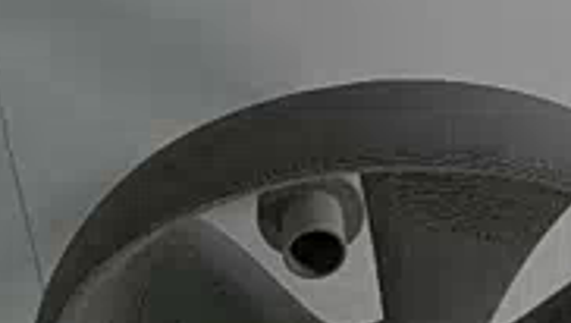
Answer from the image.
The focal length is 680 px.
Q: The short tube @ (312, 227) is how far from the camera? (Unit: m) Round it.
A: 0.39 m.
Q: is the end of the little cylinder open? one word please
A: yes
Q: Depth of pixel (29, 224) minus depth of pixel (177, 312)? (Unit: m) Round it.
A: 0.23 m.
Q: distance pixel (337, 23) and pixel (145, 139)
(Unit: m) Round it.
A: 0.15 m.
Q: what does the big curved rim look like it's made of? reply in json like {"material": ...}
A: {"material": "plastic"}
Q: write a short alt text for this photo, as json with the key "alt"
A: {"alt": "close-up of the upper part of a dark grey spoked wheel shape with a short hollow tube near its rim, against a plain grey background"}
